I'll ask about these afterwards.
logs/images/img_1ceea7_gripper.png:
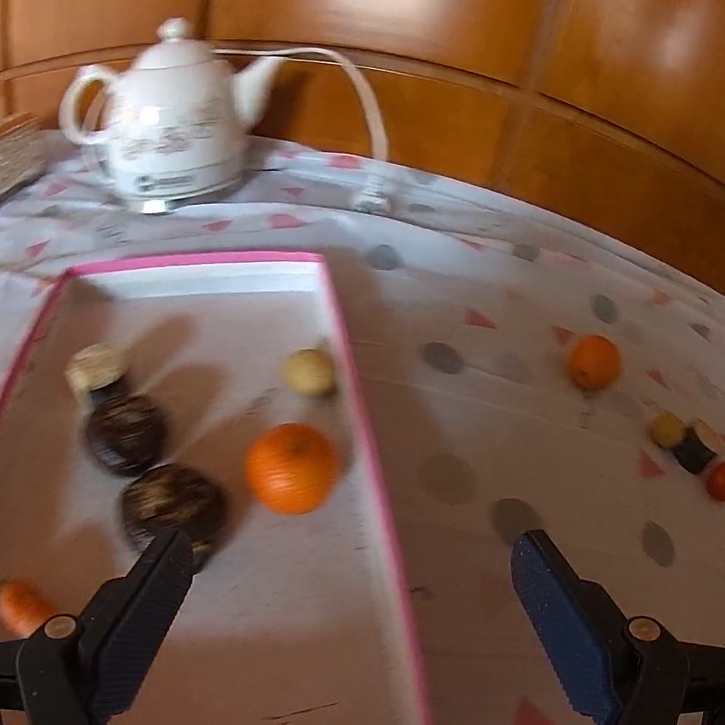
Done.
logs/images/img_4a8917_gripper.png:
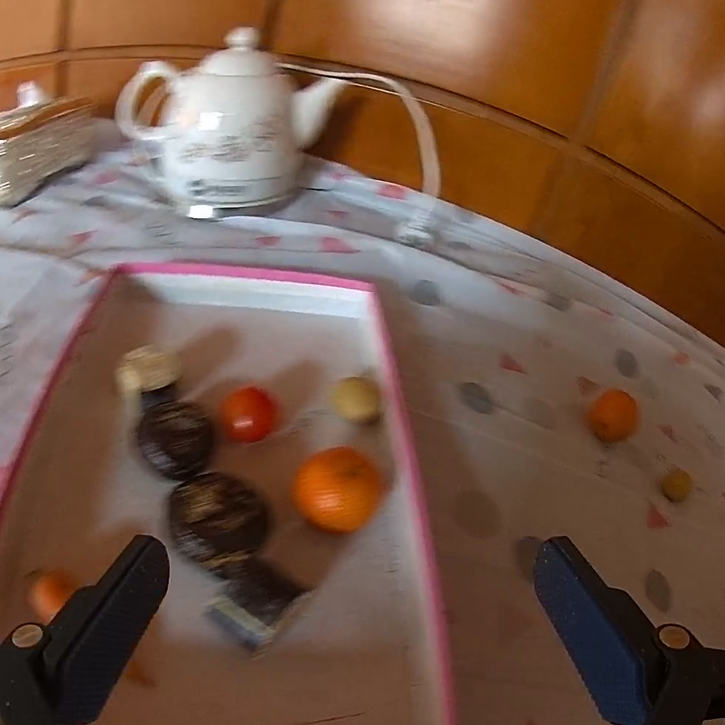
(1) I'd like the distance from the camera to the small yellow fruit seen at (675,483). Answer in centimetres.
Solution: 27.9
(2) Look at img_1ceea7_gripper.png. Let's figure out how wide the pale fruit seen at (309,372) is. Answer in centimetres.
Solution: 2.8
